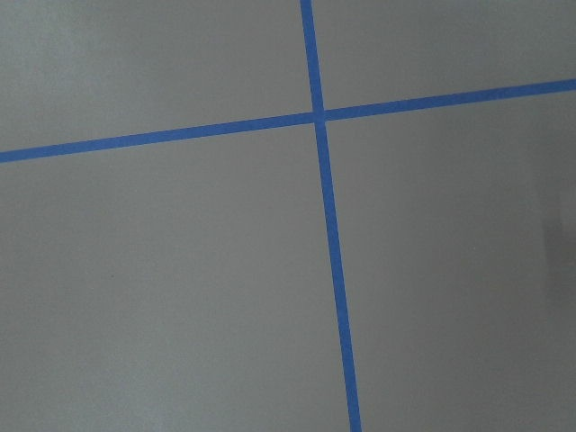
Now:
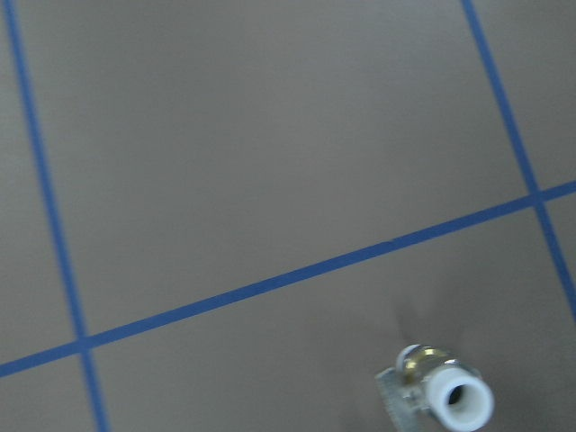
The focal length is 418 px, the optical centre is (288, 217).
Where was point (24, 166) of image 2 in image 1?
out of view
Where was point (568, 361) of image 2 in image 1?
out of view
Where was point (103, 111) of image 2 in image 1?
out of view
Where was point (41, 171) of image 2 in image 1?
out of view
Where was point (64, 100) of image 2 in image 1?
out of view
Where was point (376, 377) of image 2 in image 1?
out of view
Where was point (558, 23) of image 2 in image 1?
out of view
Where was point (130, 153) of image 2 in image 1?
out of view
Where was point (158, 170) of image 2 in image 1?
out of view
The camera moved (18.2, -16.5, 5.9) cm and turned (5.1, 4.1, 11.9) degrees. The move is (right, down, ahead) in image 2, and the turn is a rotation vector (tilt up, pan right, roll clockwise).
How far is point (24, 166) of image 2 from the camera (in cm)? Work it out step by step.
In image 1: out of view, so can't triangulate
Depth ≈ 33.9 cm
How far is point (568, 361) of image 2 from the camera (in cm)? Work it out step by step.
In image 1: out of view, so can't triangulate
Depth ≈ 33.7 cm
